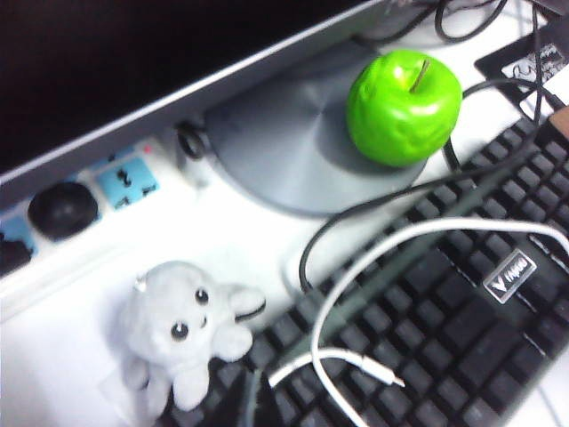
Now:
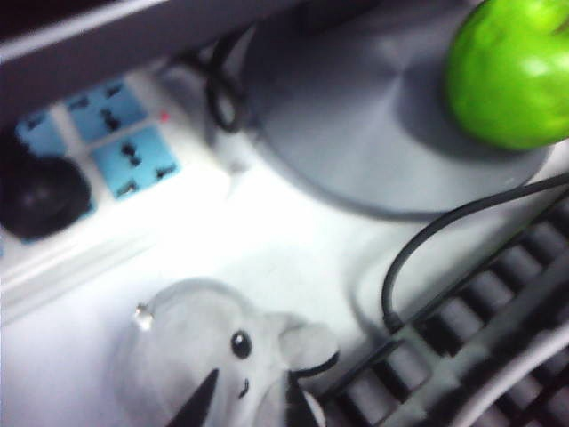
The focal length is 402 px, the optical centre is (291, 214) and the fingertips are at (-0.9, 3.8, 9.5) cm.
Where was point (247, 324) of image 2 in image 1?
[206, 285]
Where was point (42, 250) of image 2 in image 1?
[66, 247]
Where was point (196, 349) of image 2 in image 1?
[173, 299]
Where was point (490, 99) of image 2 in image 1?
[370, 134]
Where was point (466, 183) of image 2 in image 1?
[361, 190]
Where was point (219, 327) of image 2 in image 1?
[188, 286]
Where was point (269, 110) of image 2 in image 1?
[224, 142]
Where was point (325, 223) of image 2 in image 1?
[265, 222]
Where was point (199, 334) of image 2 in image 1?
[175, 290]
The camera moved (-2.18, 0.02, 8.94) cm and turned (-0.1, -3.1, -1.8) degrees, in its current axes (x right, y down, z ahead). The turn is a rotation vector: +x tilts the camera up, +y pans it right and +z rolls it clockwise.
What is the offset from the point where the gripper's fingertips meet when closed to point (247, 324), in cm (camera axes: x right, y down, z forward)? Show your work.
Match in image 1: (206, 285)
Lens distortion: small
Without the rotation = (206, 285) rotated by (0.1, 3.1, 1.8) degrees = (226, 281)
Disparity in y = 281 − 324 = -43 px
Pixels from centre = 281 − 214 = 67 px
Depth = (focal length × move down − pixels from centre × move ahead) / disparity = (402 × 0.02 − 67 × 8.94) / (-43) = (8.04 − 598.98) / (-43) = -590.94 / (-43) = 13.7 cm
Right of the camera = (x − centre x) × depth / focal length = (247 − 291) × 13.7 / 402 = -1.5 cm
Down from the camera = (y − centre y) × depth / focal length = (324 − 214) × 13.7 / 402 = 3.7 cm
Offset = (right, down, depth) − fingertips = (-1.5, 3.7, 13.7) − (-0.9, 3.8, 9.5) = (-0.6, -0.1, 4.2) cm
Between the fingers? no
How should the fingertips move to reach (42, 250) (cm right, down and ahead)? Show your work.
Match in image 1: (66, 247)
Lens distortion: small
Without the rotation = (66, 247) rotated by (0.1, 3.1, 1.8) degrees = (93, 239)
Disparity in x = 93 − 42 = 51 px
Pixels from centre = 93 − 291 = -198 px
Depth = (focal length × move right − pixels from centre × move ahead) / disparity = (402 × (-2.18) − (-198) × 8.94) / 51 = (-876.36 − (-1770.12)) / 51 = 893.76 / 51 = 17.5 cm
Right of the camera = (x − centre x) × depth / focal length = (42 − 291) × 17.5 / 402 = -10.8 cm
Down from the camera = (y − centre y) × depth / focal length = (250 − 214) × 17.5 / 402 = 1.6 cm
Offset = (right, down, depth) − fingertips = (-10.8, 1.6, 17.5) − (-0.9, 3.8, 9.5) = (-9.9, -2.2, 8.0) cm
Between the fingers? no
